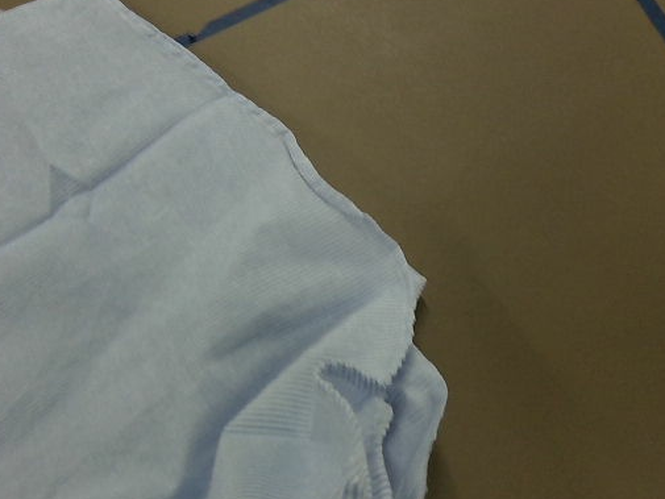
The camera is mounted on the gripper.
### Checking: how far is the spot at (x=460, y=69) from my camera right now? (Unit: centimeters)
approximately 39.0 centimeters

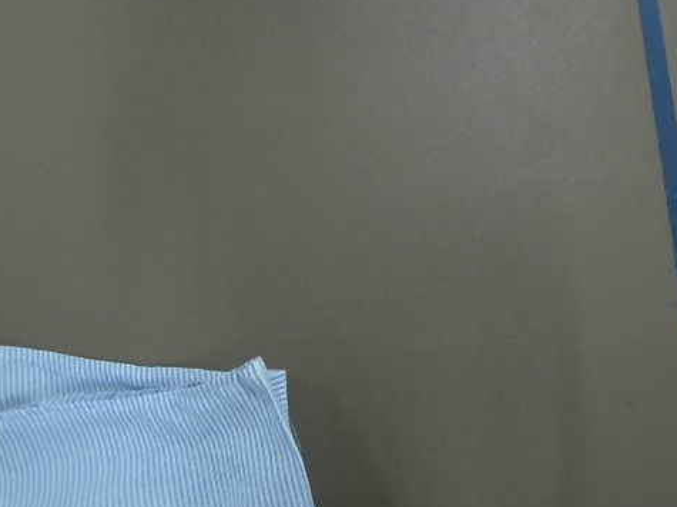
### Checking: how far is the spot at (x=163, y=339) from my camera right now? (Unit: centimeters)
approximately 33.0 centimeters

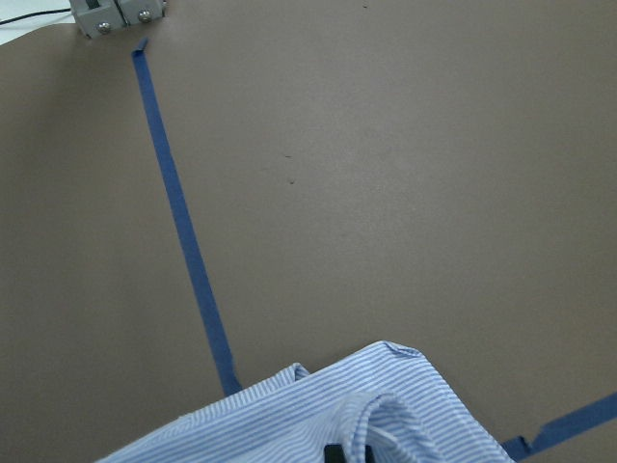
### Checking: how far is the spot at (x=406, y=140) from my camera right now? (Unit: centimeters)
approximately 30.2 centimeters

